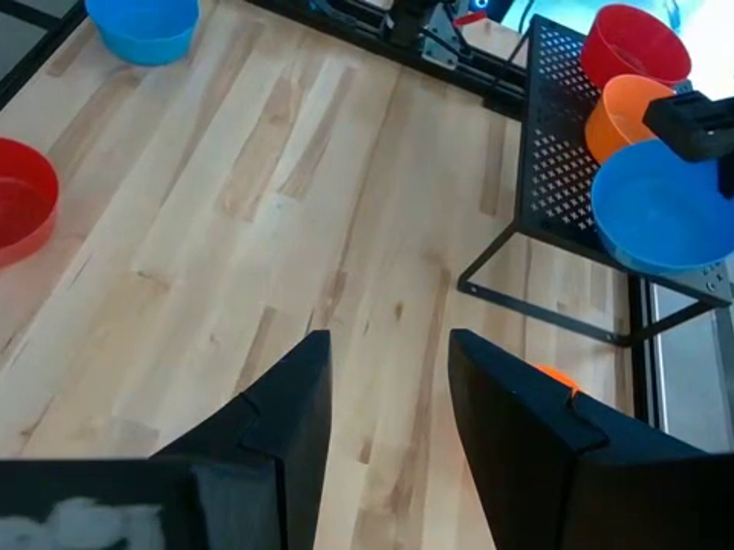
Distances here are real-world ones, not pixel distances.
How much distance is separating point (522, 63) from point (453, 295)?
41.5 cm

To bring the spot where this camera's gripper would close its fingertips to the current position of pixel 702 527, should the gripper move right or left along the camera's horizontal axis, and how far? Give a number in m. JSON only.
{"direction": "right", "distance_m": 0.021}

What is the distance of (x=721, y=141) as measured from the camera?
12.96 inches

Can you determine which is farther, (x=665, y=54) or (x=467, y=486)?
(x=665, y=54)

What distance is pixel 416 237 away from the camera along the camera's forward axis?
562 mm

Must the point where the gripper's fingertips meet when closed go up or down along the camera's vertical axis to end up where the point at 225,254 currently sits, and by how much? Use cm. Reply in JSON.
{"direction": "up", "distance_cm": 3.8}

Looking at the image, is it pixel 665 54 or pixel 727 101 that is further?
pixel 665 54

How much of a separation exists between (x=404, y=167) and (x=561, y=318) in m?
0.253

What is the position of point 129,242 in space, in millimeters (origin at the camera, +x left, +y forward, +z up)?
(224, 462, 31)

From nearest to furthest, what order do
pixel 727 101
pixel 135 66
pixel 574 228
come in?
pixel 727 101
pixel 574 228
pixel 135 66

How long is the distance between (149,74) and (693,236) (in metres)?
0.578

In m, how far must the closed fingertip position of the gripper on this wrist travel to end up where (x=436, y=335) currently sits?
0.411

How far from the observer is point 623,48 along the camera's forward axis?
57.8 centimetres

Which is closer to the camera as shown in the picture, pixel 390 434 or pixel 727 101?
pixel 727 101

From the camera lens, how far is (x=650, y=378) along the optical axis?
1.802ft

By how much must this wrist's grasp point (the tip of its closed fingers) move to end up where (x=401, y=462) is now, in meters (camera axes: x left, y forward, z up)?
(-0.023, 0.335, -0.149)

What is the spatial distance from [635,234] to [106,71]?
56.9 centimetres

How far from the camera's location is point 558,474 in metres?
0.065

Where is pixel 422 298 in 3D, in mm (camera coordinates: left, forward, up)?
(-58, 528, -25)

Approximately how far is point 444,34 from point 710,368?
1.640 m

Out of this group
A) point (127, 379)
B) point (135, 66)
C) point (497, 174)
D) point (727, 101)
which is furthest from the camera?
point (497, 174)

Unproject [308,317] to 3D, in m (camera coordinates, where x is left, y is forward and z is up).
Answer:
(0.057, 0.481, -0.040)

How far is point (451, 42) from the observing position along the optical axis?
68.1 centimetres

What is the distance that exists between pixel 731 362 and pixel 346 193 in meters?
1.823

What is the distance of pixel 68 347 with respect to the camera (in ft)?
1.331

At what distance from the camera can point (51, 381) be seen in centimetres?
39.1

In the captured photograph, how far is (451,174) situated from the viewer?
622 mm
